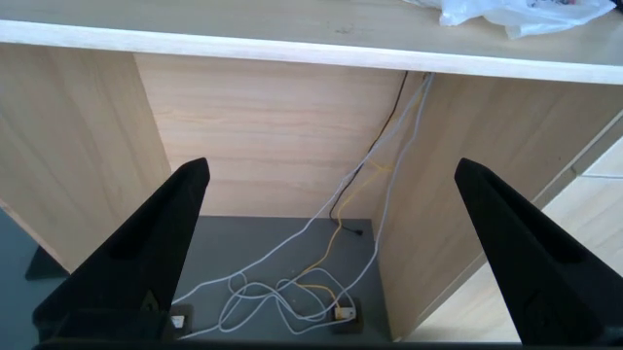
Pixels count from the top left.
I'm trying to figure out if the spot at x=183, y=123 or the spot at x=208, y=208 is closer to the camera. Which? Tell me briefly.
The spot at x=183, y=123.
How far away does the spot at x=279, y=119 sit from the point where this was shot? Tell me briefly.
The spot at x=279, y=119 sits about 0.951 m away.
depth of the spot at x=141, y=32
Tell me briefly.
That's 0.225 m.
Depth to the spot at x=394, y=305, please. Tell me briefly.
It's 1.049 m away.
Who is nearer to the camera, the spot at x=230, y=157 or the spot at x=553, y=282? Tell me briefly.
The spot at x=553, y=282 is closest.
